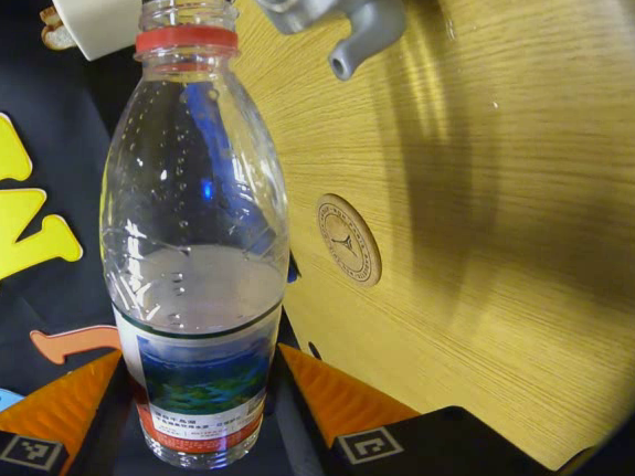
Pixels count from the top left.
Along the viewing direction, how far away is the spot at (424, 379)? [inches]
13.2
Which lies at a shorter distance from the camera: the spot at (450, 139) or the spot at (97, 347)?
spot at (450, 139)
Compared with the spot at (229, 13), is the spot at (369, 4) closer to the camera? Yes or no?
no
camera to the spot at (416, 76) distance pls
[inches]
6.6
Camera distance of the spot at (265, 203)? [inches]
3.9
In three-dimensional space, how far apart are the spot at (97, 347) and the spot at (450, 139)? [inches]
31.8
